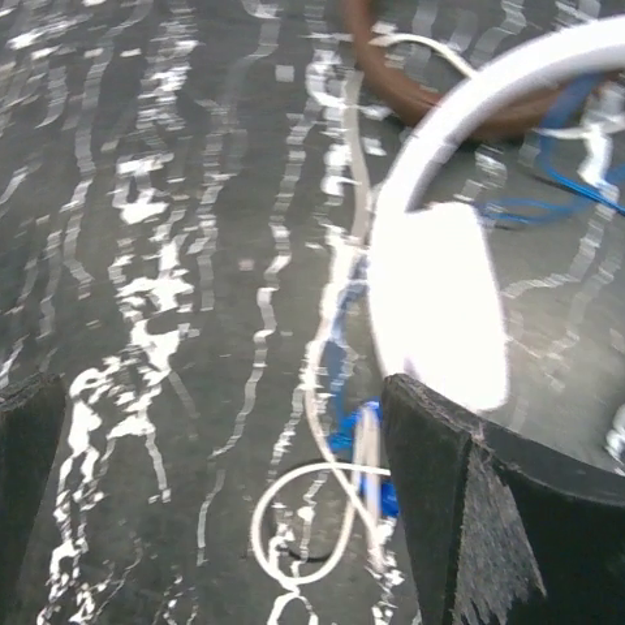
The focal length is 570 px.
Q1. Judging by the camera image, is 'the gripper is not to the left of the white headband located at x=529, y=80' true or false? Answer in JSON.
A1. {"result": "false"}

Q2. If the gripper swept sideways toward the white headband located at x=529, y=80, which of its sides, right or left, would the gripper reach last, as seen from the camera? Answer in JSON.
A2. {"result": "right"}

